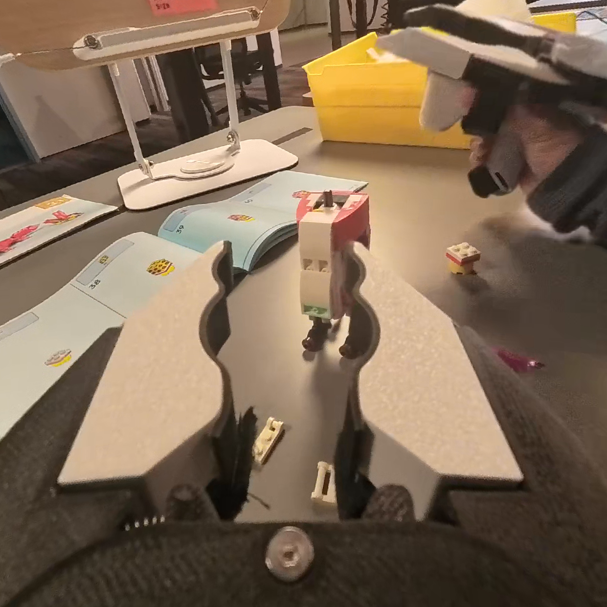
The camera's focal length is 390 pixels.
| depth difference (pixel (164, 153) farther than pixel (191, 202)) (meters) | 0.178 |
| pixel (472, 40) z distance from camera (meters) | 0.287 |
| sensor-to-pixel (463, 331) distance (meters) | 0.094 |
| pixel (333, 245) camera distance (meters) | 0.187 |
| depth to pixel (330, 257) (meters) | 0.187 |
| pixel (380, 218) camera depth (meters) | 0.365 |
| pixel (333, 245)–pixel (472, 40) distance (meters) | 0.226 |
